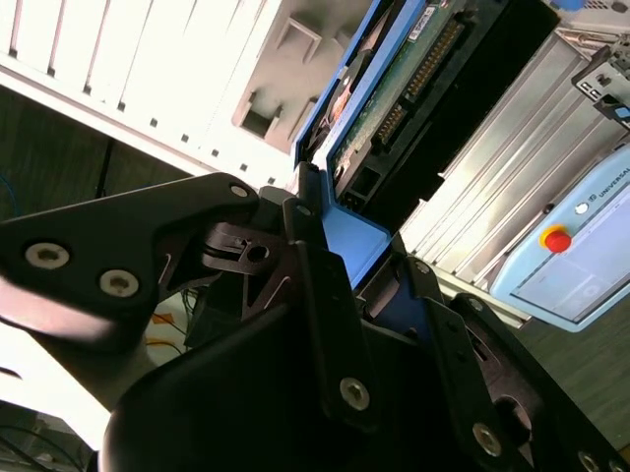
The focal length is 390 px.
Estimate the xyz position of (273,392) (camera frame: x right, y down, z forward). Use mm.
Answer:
(-7, 28, 68)

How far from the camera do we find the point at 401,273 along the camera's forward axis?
12.8 cm

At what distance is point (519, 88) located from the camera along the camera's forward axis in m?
0.460

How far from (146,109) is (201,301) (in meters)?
0.957

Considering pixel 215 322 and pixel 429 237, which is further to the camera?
pixel 215 322

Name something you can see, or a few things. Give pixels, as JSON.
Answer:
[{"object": "disk", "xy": [400, 84]}]

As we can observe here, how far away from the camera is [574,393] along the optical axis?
6.972 feet

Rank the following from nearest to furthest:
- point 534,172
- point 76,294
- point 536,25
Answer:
point 76,294
point 536,25
point 534,172

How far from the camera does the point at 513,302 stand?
1.942 ft

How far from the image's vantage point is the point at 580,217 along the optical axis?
0.508 m

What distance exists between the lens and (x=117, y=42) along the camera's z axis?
42.5 centimetres

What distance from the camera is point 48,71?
17.26 inches

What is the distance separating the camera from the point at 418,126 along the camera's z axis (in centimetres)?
12.6

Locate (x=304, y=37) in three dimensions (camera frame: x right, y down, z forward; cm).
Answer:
(-1.0, -20.9, 41.2)

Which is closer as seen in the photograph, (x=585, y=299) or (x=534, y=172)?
(x=534, y=172)

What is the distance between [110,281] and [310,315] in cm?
3.8

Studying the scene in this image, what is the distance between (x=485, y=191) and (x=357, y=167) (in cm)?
45.6

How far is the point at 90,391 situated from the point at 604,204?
60.4 centimetres
